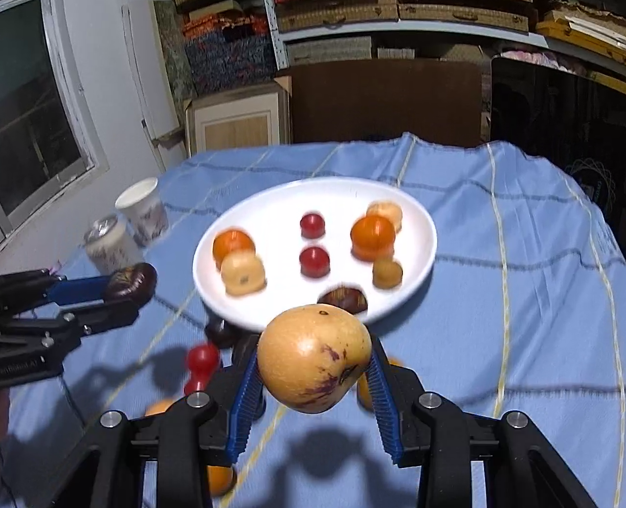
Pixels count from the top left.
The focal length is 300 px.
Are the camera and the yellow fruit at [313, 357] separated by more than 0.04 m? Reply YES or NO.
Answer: YES
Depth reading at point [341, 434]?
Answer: 0.183 m
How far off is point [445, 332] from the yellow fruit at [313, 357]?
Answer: 0.185 m
